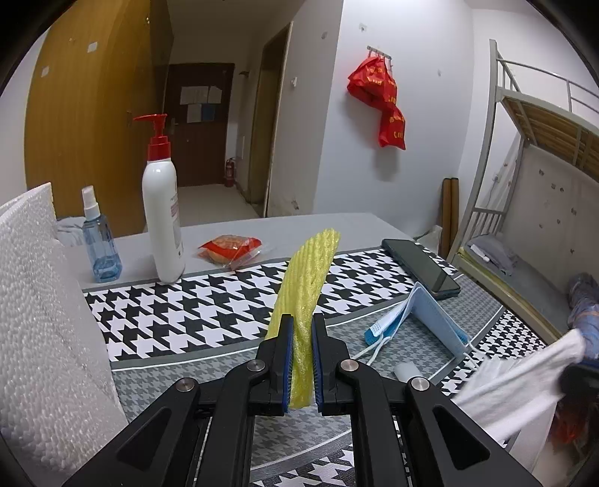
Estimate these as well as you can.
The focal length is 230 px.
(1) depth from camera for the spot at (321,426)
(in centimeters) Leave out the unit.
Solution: 14.2
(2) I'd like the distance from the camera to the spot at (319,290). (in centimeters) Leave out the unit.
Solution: 13.0
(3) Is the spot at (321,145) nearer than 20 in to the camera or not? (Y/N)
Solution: N.
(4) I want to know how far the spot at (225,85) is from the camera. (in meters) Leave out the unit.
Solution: 2.645
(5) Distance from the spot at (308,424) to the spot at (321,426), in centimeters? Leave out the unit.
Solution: 1.0
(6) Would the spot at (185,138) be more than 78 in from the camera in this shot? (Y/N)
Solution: Y.
